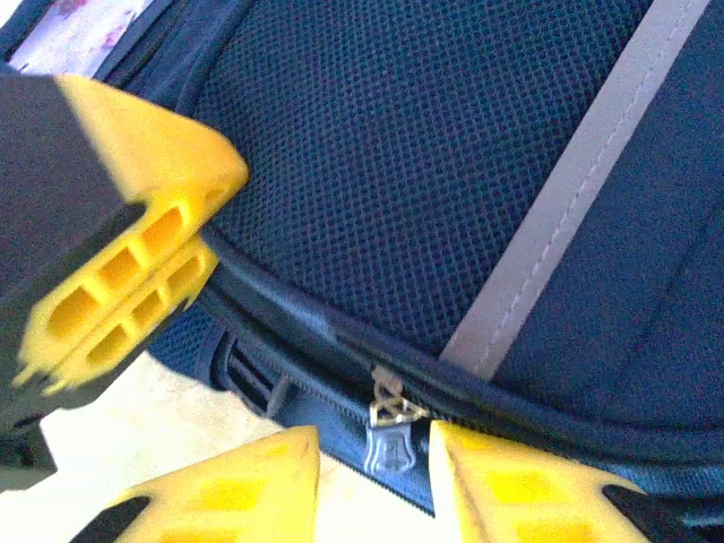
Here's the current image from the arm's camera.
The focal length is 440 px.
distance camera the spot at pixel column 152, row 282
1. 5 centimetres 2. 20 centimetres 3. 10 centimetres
3
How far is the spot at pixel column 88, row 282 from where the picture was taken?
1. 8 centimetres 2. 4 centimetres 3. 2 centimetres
1
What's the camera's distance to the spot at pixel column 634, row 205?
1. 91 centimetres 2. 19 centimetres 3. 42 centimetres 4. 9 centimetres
4
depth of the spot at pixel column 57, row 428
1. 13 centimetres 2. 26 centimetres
2
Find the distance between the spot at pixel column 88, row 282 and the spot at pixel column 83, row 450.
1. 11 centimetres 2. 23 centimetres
2
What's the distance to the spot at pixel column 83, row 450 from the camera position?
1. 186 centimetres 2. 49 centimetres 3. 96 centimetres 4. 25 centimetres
4
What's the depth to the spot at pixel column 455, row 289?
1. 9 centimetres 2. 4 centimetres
1
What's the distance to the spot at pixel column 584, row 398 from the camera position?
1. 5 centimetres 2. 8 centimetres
2
